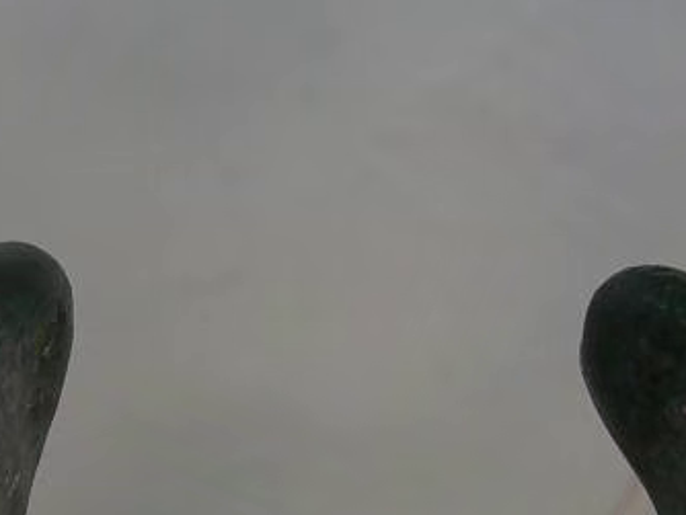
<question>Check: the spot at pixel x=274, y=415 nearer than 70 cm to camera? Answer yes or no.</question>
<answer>Yes.</answer>
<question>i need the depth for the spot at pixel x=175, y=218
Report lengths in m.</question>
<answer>0.301 m.</answer>
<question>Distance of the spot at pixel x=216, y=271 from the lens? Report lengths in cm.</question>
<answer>31.7 cm.</answer>
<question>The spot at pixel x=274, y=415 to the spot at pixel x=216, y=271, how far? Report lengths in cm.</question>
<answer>8.0 cm.</answer>
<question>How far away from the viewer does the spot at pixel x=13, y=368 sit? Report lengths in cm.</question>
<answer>7.8 cm.</answer>
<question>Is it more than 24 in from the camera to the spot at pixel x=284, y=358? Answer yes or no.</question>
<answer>No.</answer>
